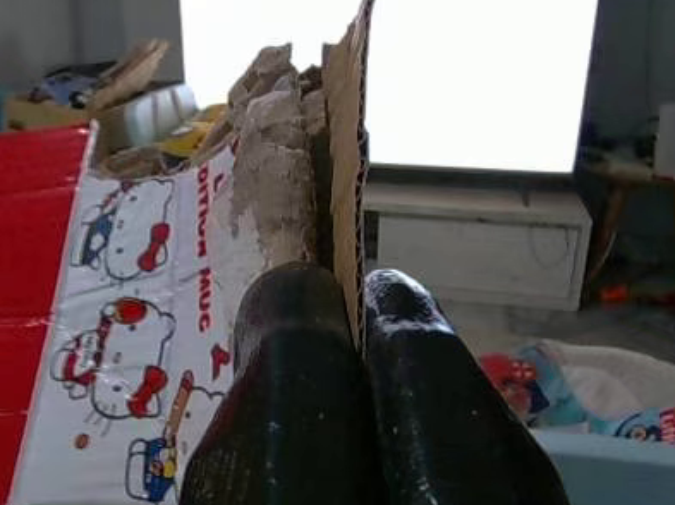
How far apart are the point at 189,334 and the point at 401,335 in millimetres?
82

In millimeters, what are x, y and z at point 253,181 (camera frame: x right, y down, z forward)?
(-16, -14, 132)

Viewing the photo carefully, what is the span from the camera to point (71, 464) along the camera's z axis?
14.6 centimetres

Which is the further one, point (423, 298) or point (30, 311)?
point (30, 311)

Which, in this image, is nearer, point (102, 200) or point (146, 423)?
point (146, 423)

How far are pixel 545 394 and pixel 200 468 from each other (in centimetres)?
124.6

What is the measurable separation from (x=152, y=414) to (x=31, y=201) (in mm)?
79

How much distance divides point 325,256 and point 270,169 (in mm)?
22

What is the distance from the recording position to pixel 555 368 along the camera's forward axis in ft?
4.119

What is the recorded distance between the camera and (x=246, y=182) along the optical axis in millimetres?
135

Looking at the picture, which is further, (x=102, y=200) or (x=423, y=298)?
(x=102, y=200)

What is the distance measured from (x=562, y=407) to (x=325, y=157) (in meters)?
1.171

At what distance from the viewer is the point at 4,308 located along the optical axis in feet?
0.568

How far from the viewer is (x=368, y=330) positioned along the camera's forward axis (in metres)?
0.080

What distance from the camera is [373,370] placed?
0.073 metres

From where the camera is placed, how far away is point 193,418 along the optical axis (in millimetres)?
142

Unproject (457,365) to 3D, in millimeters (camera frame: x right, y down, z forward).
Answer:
(12, 11, 71)

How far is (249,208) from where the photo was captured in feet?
0.435

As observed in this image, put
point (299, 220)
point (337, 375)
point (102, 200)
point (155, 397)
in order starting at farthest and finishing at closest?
point (102, 200) → point (155, 397) → point (299, 220) → point (337, 375)

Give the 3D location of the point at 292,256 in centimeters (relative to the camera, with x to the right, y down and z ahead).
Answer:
(-0.8, 0.1, 11.8)

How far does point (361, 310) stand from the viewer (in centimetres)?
8.3

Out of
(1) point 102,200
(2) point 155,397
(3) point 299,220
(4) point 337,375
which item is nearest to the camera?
(4) point 337,375

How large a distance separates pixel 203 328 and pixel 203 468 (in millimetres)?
84
